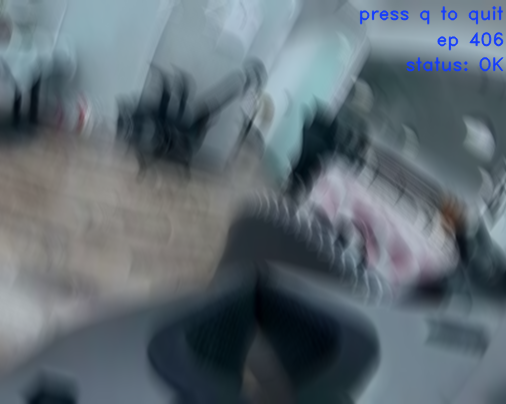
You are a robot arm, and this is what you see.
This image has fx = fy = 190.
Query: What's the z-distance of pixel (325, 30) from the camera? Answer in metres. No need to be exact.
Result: Its depth is about 2.2 metres.
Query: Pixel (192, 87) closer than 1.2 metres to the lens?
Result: No.
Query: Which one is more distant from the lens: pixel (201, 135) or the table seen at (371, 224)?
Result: My answer is pixel (201, 135).
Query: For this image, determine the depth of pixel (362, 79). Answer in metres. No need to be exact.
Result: Maybe 4.2 metres.
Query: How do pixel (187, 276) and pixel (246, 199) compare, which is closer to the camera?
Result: Pixel (187, 276).
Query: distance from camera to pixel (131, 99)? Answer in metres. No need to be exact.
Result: About 1.6 metres.
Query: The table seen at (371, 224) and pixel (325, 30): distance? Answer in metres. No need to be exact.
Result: About 3.3 metres.
